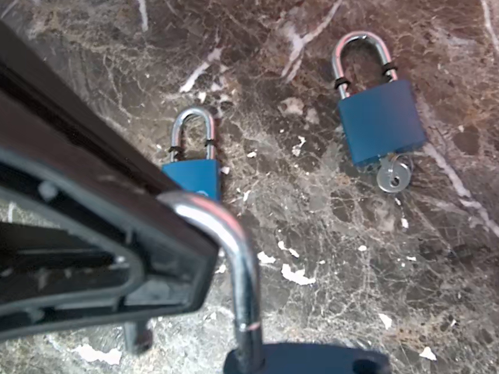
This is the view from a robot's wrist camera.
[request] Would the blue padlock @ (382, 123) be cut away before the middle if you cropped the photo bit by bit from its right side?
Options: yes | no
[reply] yes
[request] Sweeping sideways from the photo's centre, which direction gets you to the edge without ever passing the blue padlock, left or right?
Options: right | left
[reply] left
